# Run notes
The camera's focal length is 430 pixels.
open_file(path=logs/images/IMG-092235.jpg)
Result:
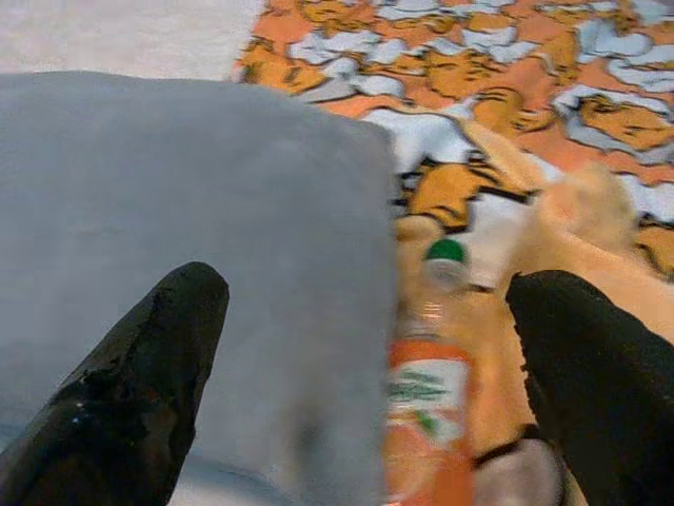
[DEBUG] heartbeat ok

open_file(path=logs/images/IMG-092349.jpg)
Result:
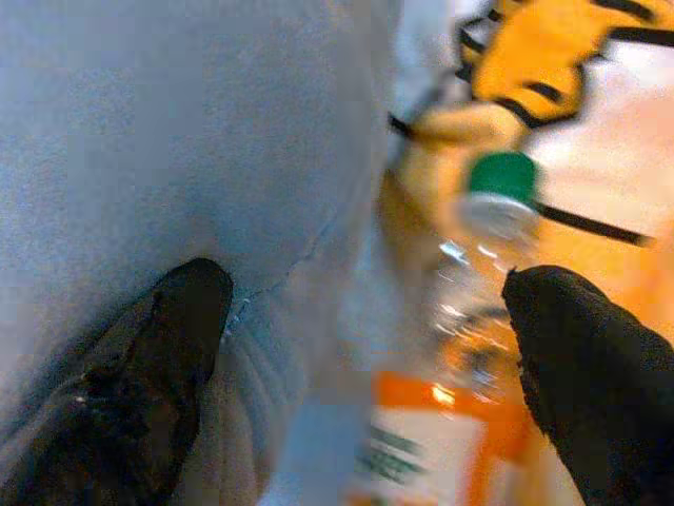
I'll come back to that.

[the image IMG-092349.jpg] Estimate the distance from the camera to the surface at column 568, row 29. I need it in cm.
18.1 centimeters.

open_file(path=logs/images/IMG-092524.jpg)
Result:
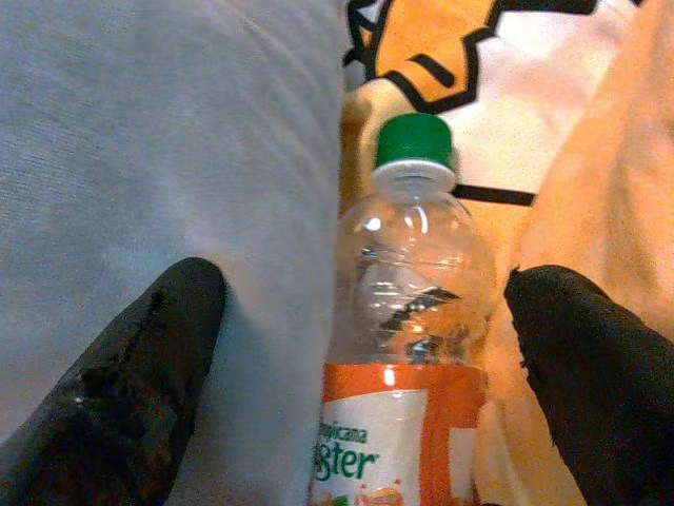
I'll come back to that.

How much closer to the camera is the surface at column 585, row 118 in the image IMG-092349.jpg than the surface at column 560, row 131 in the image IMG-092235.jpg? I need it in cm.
30.4 centimeters.

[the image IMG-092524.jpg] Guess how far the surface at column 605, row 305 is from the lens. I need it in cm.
7.7 centimeters.

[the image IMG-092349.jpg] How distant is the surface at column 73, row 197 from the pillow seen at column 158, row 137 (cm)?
1.8 centimeters.

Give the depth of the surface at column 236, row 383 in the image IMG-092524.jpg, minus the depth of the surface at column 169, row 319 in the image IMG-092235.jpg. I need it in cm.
2.2 centimeters.

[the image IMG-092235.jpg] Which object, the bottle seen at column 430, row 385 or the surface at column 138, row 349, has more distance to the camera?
The bottle seen at column 430, row 385.

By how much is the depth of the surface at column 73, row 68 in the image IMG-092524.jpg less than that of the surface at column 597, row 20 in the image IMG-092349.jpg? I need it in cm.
9.4 centimeters.

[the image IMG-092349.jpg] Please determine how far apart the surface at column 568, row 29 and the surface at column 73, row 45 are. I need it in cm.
19.1 centimeters.

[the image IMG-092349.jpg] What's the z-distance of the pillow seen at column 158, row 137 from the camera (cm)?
7.9 centimeters.

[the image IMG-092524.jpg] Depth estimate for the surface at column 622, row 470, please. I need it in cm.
6.3 centimeters.

